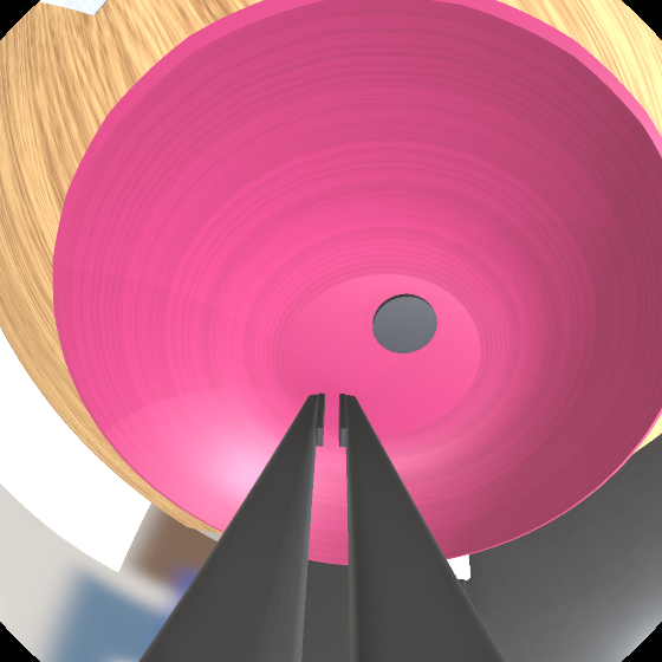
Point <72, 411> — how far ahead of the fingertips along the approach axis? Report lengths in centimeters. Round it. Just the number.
4
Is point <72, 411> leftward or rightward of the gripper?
left
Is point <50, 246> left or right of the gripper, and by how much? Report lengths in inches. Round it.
left by 6
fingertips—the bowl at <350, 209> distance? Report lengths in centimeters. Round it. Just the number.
7
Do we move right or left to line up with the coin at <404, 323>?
right
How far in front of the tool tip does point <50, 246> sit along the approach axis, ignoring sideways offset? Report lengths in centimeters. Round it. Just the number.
1
